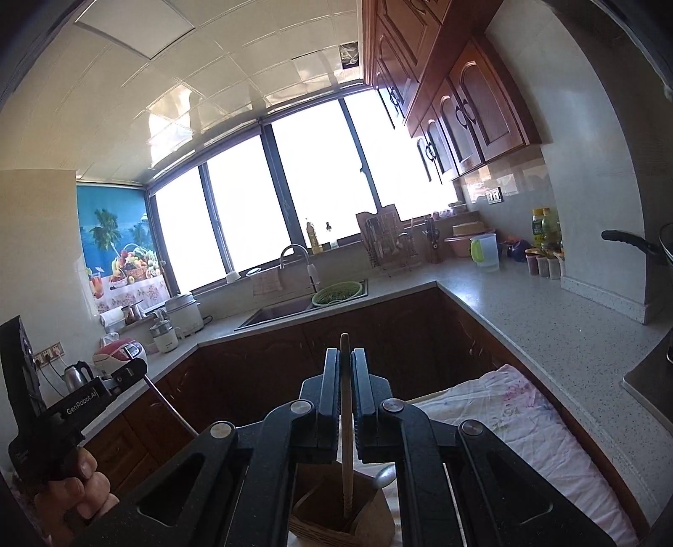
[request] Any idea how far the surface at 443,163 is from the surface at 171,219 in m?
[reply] 2.32 metres.
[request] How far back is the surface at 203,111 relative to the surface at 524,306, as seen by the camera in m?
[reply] 0.71 metres.
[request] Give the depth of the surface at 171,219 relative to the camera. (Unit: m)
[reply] 2.01 metres.
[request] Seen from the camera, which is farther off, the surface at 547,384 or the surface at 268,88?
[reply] The surface at 268,88.
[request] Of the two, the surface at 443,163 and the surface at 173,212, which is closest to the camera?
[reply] The surface at 443,163.
